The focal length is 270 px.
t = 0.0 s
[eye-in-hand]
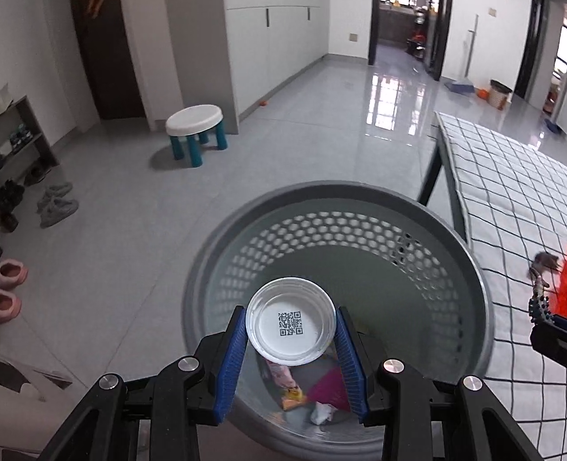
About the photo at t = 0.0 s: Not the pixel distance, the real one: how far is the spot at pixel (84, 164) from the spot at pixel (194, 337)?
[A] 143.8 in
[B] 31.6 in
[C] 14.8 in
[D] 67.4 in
D
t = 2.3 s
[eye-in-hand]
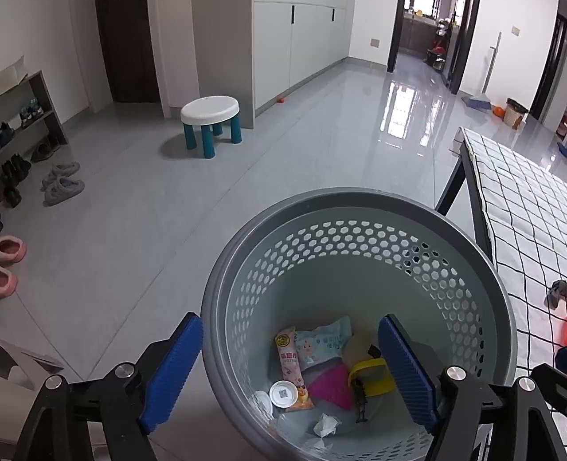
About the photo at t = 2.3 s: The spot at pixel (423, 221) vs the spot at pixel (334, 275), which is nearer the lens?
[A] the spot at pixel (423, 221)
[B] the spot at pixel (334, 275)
A
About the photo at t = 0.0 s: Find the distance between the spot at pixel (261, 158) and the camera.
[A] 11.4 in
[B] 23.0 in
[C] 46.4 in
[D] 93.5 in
C
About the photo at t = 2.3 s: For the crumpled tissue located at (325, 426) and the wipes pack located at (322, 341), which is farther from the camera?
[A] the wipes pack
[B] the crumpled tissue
A
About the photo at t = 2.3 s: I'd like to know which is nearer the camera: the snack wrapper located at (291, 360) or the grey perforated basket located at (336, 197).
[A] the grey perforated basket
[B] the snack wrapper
A
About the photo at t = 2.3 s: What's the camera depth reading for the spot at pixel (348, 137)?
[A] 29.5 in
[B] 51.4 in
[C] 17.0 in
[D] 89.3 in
B
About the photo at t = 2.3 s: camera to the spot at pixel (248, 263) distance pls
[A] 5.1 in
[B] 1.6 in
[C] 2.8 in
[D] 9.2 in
D
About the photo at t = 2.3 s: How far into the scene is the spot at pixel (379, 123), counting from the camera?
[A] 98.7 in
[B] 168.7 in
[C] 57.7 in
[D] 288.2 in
C
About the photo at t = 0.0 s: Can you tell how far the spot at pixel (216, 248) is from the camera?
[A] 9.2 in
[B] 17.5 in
A
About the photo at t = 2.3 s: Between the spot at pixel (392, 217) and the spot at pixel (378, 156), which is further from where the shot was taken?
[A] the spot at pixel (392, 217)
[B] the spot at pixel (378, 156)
B
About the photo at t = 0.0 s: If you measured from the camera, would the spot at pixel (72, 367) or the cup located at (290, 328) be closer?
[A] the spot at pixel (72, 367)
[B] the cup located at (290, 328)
B
